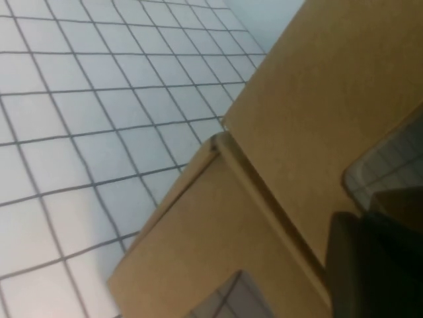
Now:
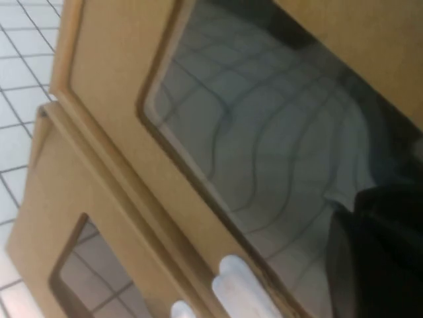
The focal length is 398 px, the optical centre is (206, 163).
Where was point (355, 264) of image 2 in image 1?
on the gripper
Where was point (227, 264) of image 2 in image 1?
out of view
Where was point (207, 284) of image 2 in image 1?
out of view
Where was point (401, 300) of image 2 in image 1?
on the gripper
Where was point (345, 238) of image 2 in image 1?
on the gripper
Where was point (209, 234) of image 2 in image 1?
out of view
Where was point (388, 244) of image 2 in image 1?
on the gripper
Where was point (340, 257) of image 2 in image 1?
on the gripper
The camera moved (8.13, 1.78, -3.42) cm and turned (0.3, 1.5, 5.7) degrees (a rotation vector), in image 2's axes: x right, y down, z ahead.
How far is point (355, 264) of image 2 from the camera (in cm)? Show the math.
Match in image 1: it moves with the camera, so can't triangulate
Depth by eye ≈ 8.7 cm
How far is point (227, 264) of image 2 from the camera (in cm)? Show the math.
Match in image 1: out of view, so can't triangulate
Depth by eye ≈ 15.8 cm
